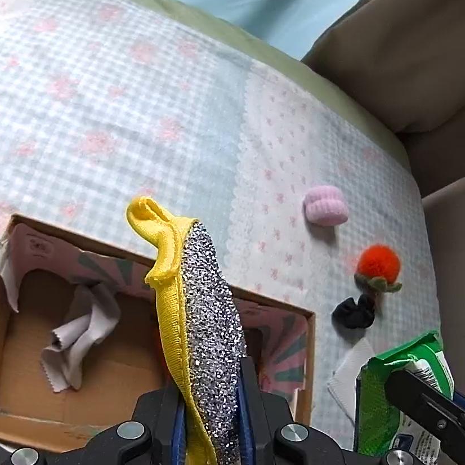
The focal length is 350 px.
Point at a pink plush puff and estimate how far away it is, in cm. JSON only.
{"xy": [323, 204], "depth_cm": 50.3}
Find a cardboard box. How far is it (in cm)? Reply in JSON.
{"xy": [8, 399], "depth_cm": 28.1}
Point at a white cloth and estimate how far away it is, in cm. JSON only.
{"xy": [92, 316], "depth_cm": 30.6}
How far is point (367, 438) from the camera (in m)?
0.17
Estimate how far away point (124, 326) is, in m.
0.36
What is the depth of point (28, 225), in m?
0.25
